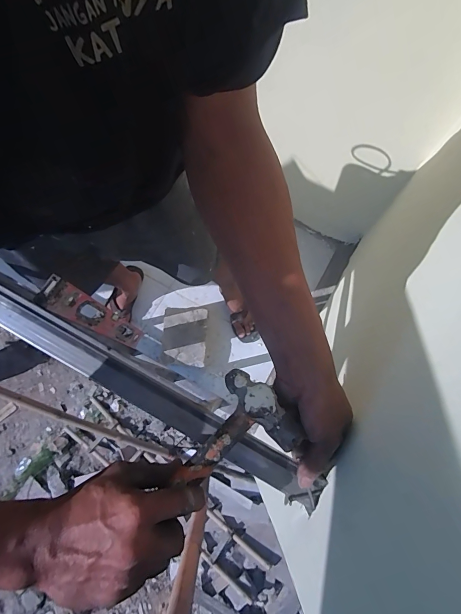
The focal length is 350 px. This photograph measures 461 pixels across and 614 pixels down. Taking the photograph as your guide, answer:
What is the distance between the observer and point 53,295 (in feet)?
2.075

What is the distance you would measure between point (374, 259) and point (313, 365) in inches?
38.72

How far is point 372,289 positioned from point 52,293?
102.4 centimetres

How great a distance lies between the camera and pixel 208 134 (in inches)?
12.27

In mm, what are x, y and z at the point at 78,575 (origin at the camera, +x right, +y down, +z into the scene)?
(-114, 200, 258)

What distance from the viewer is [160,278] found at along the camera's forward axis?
1.375 m

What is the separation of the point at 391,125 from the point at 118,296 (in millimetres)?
1008

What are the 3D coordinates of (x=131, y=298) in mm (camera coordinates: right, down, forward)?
(-373, -31, 1301)

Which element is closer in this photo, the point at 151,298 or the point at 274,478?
the point at 274,478

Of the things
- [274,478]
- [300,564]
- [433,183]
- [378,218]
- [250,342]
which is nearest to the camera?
[300,564]

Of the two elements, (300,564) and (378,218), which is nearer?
(300,564)

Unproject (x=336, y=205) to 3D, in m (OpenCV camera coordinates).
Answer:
(0.371, -0.357, 1.216)

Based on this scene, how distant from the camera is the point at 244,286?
13.88 inches

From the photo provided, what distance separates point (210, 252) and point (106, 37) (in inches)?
23.45

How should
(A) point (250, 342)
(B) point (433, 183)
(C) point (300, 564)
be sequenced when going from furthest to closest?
(A) point (250, 342) → (B) point (433, 183) → (C) point (300, 564)

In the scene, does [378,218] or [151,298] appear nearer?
[378,218]

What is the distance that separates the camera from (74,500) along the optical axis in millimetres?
284

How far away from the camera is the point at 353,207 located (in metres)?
1.188

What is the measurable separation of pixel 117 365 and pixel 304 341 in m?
0.215

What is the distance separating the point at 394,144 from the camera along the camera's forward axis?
89.5 cm

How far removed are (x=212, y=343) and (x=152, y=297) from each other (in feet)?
0.976

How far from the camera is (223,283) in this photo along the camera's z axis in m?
1.242

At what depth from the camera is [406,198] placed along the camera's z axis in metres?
0.996
